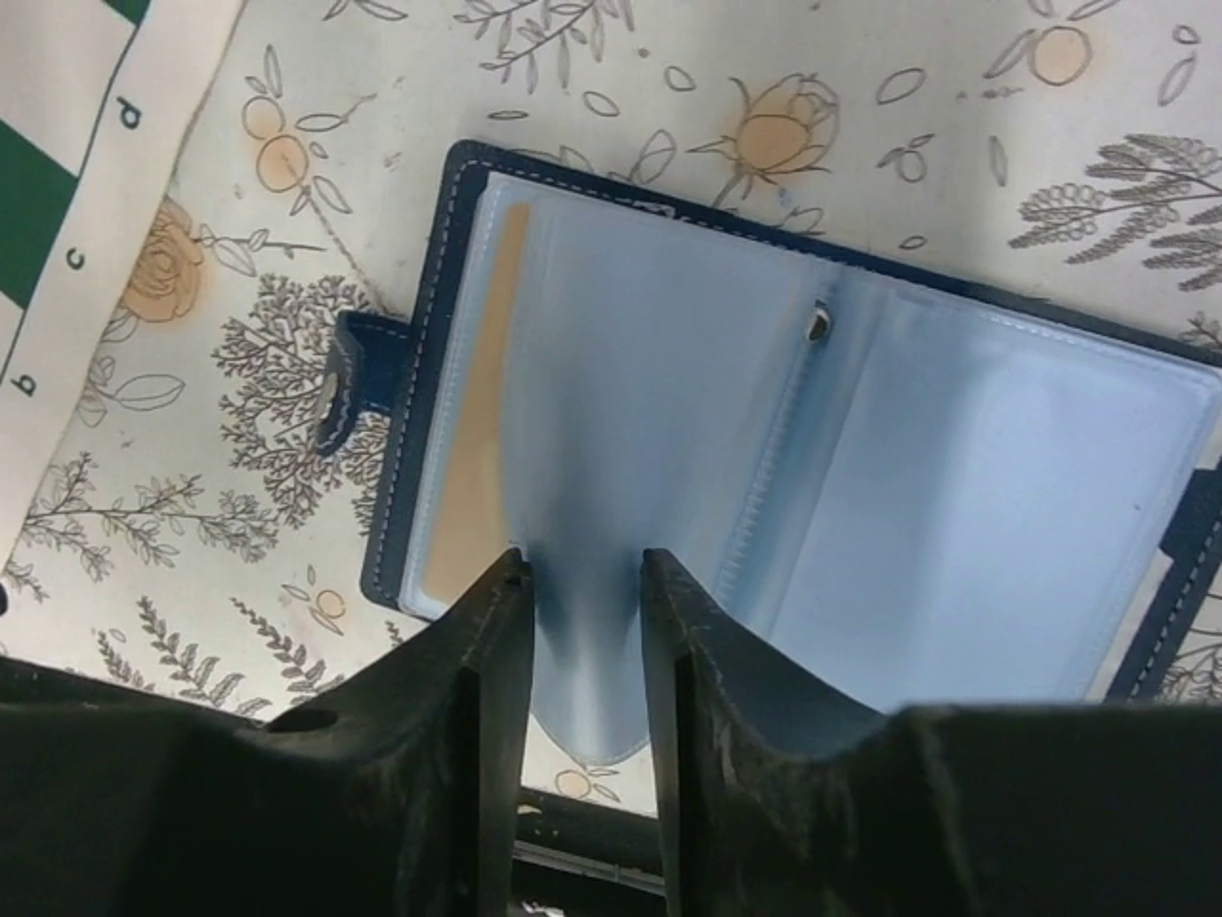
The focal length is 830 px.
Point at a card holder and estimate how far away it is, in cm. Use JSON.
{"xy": [940, 469], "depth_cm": 15.6}
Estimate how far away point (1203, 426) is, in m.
0.15
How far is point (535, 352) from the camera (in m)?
0.17
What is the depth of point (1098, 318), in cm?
14.7
